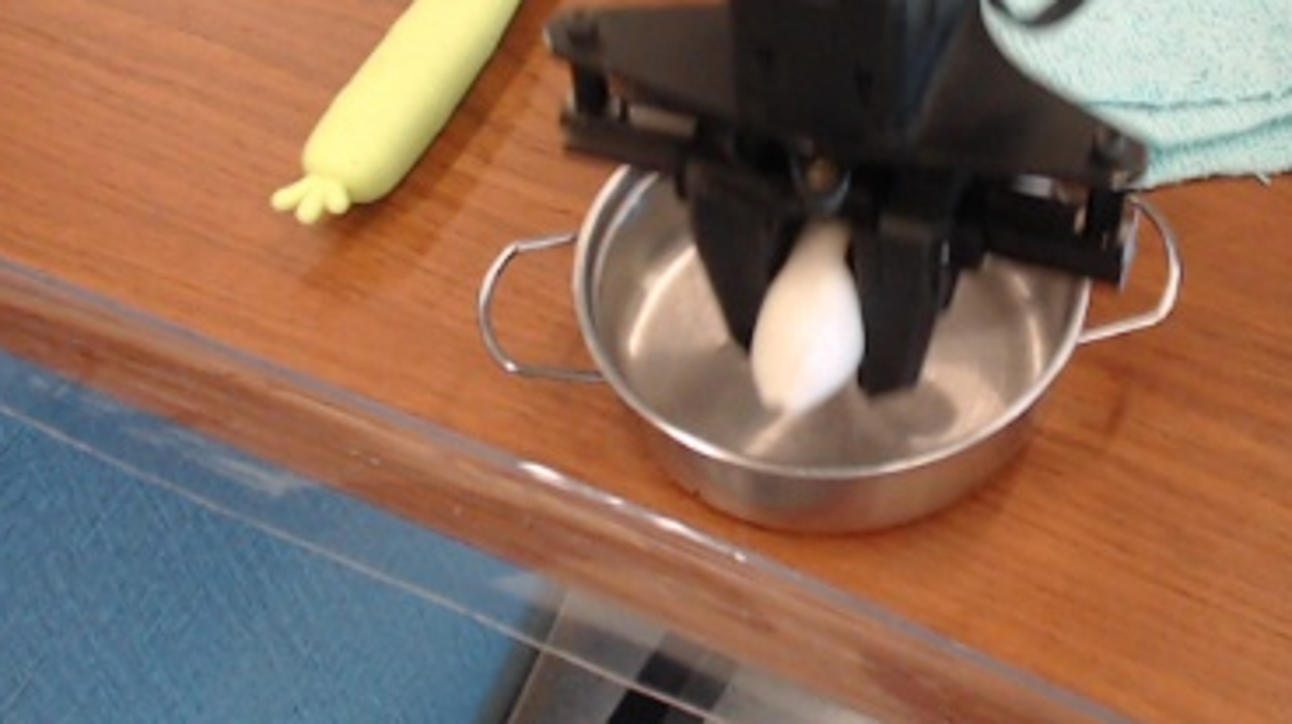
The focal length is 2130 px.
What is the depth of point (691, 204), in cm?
36.1
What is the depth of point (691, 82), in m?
0.351
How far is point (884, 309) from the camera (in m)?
0.365
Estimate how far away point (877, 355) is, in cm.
37.7
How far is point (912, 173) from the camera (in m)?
0.353
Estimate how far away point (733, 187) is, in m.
0.356
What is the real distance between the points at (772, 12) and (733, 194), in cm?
4.3
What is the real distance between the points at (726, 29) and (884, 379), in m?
0.071
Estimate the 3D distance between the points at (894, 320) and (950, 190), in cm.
2.9
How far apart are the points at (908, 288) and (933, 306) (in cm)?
0.5
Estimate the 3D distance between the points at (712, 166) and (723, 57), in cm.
1.9
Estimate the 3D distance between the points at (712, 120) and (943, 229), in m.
0.044
